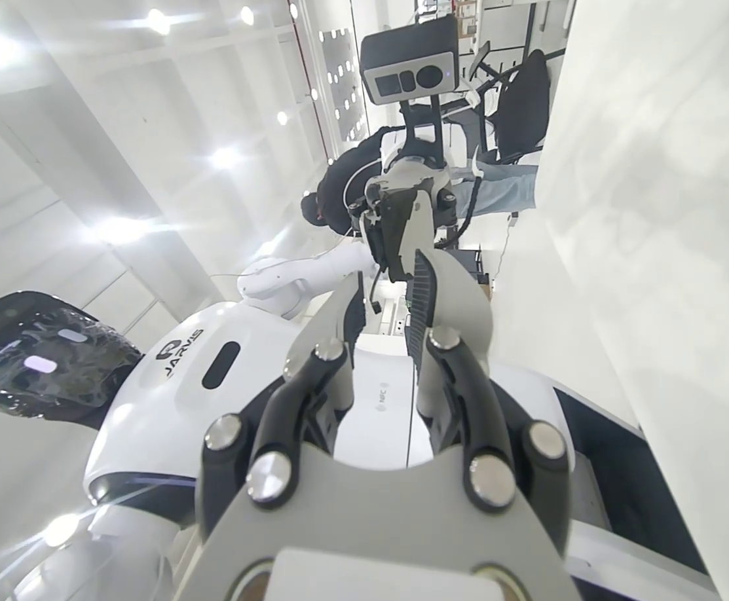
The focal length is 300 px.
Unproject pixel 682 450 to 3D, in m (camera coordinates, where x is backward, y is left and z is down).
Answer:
(-0.215, -0.239, 0.111)

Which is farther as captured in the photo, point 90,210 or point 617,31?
point 90,210

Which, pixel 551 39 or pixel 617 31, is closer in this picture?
pixel 617 31

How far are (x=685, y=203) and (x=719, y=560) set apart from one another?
24.1cm

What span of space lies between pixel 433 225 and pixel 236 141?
520.0cm

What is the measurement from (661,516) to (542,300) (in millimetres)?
2293

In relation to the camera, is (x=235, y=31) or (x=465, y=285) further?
(x=235, y=31)

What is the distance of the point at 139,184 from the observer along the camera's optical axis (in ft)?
11.387

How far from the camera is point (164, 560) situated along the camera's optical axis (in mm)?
397

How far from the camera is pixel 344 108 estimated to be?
19.007 ft

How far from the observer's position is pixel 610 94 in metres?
0.283

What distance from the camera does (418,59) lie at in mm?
171

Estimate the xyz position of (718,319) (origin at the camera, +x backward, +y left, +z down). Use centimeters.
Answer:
(-17.9, -23.4, 1.2)

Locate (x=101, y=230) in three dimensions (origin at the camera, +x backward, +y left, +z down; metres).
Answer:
(-3.292, 2.818, -0.782)

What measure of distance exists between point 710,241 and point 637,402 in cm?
15.7

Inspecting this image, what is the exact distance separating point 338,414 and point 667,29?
0.382m

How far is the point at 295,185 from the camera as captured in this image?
559.1 cm

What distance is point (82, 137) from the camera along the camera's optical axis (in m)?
2.986

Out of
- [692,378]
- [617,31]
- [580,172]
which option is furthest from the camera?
[580,172]

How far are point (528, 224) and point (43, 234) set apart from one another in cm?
468.5

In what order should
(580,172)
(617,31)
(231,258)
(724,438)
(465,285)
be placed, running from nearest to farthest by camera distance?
(465,285), (724,438), (617,31), (580,172), (231,258)

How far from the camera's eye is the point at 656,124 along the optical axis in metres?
0.221

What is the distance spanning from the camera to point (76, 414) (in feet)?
1.659
